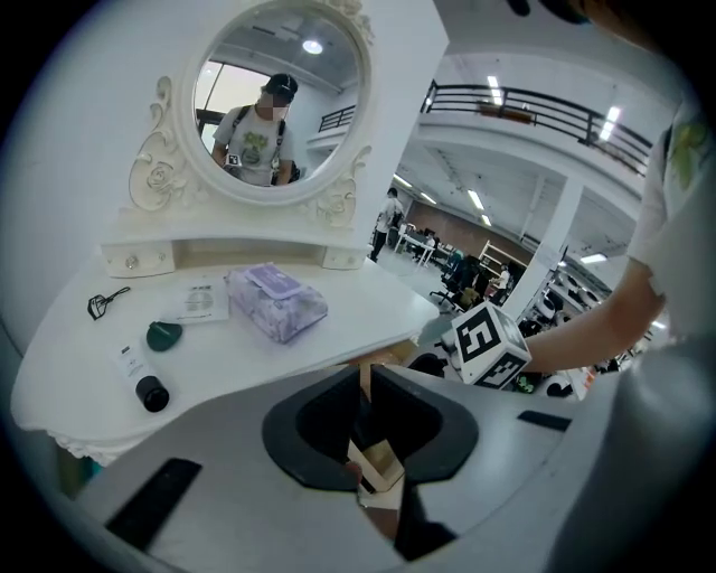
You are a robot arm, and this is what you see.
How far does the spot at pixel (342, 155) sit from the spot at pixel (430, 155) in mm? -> 3554
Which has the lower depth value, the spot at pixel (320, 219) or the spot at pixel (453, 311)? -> spot at pixel (320, 219)
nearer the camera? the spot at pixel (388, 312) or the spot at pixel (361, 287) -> spot at pixel (388, 312)
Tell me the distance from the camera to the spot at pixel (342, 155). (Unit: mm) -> 451
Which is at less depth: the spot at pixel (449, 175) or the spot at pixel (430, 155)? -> spot at pixel (430, 155)
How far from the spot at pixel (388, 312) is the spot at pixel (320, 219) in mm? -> 367
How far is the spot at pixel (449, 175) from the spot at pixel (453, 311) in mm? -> 3113
